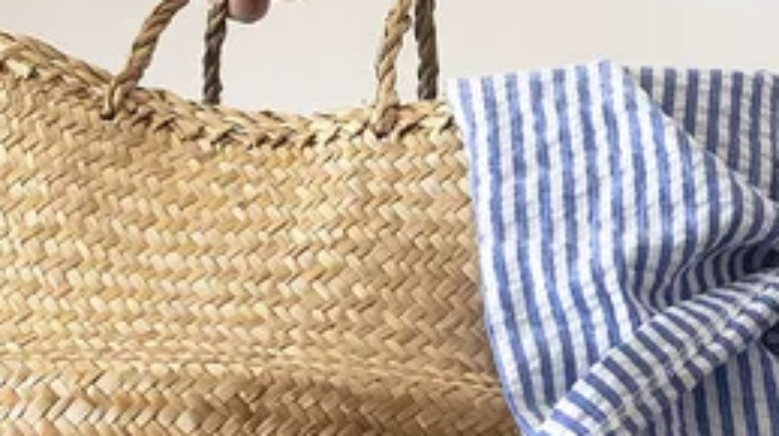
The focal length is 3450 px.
- What's the range from the camera to the basket handle at [395, 25], in feet?
- 4.6 feet
